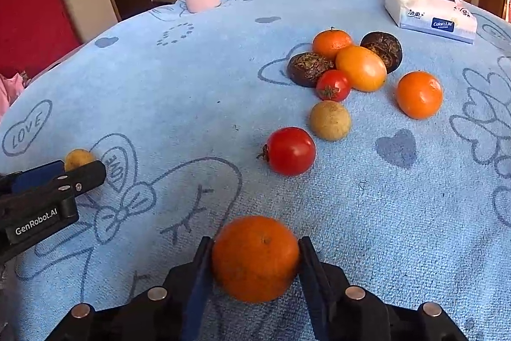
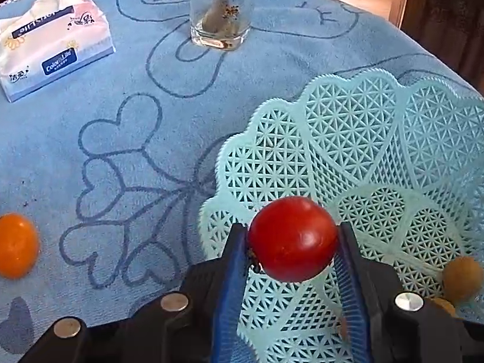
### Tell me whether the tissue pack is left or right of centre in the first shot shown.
Right

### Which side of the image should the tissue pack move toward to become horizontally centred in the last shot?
Right

